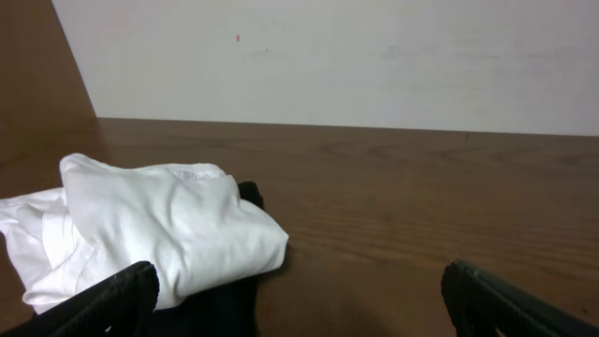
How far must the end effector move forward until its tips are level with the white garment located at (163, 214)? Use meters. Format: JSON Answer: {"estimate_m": 0.137}
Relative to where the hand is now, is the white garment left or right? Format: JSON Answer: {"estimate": "left"}
